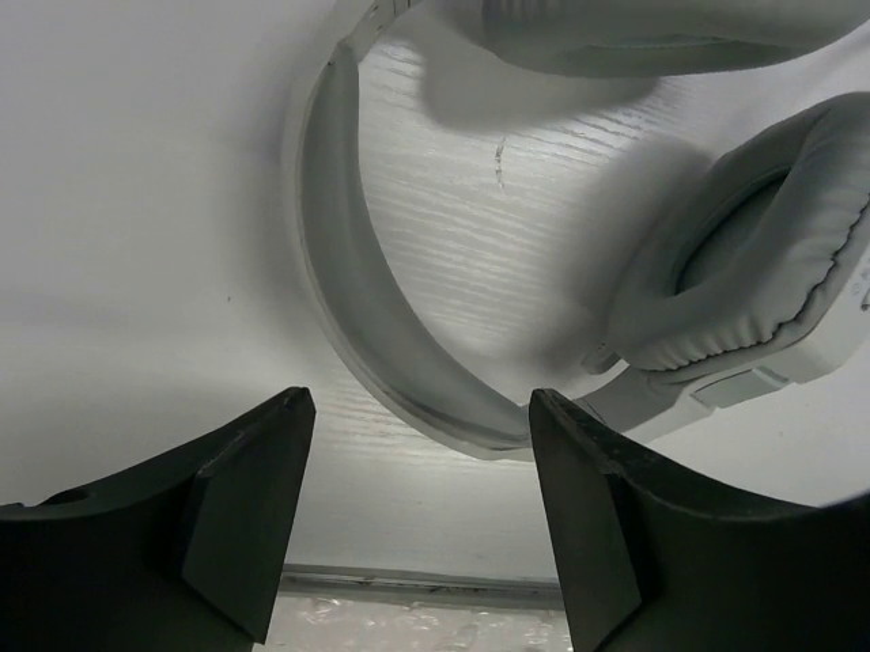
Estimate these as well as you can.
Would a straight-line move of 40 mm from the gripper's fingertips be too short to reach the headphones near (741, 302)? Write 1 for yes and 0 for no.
1
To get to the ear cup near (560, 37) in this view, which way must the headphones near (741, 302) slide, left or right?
Left
